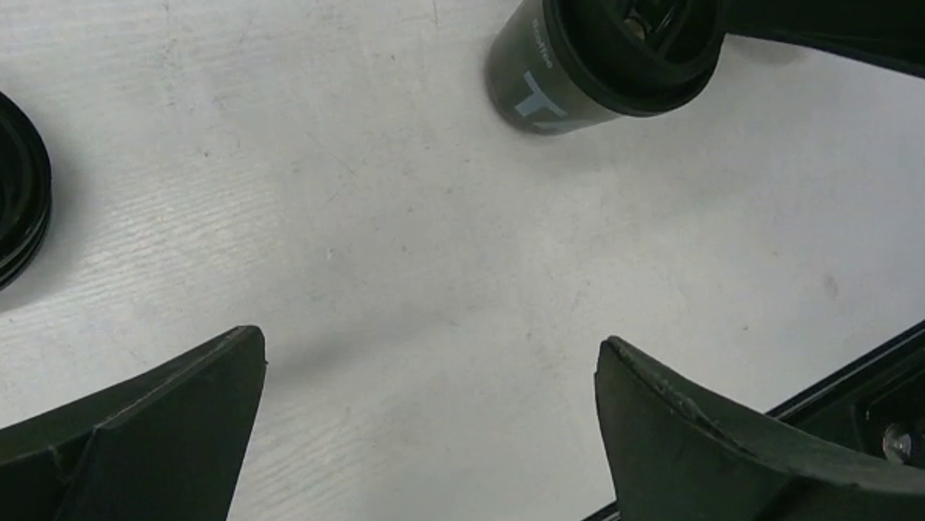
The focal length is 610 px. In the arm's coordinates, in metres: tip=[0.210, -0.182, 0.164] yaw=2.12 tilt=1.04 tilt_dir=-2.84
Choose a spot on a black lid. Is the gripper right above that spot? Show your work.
Black lid: pixel (2, 158)
Going straight down, the gripper lands at: (317, 341)
Error right in the picture ≈ -0.123 m
Error up in the picture ≈ 0.065 m
Picture right, in the arm's axes = (cos(yaw), sin(yaw)) = (cos(2.12), sin(2.12)) = (-0.522, 0.853)
Picture up, in the arm's axes = (-sin(yaw), cos(yaw)) = (-0.853, -0.522)
Move = error right * picture right + error up * picture up = -0.123 * (-0.522, 0.853) + 0.065 * (-0.853, -0.522) = (0.009, -0.139) m
Target = tip + move = (0.210, -0.182) + (0.009, -0.139) = (0.219, -0.321) m
Distance to move = sqrt(0.009^2 + (-0.139)^2) = 0.139 m
Lined up (within 0.02 m)? 0.139 >= 0.02, so no
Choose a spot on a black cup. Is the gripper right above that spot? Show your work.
Black cup: pixel (614, 36)
Going straight down, the gripper lands at: (317, 341)
Error right in the picture ≈ 0.090 m
Error up in the picture ≈ 0.118 m
Picture right, in the arm's axes = (cos(yaw), sin(yaw)) = (cos(2.12), sin(2.12)) = (-0.522, 0.853)
Picture up, in the arm's axes = (-sin(yaw), cos(yaw)) = (-0.853, -0.522)
Move = error right * picture right + error up * picture up = 0.090 * (-0.522, 0.853) + 0.118 * (-0.853, -0.522) = (-0.148, 0.015) m
Target = tip + move = (0.210, -0.182) + (-0.148, 0.015) = (0.062, -0.167) m
Distance to move = sqrt((-0.148)^2 + 0.015^2) = 0.149 m
Lined up (within 0.02 m)? 0.149 >= 0.02, so no
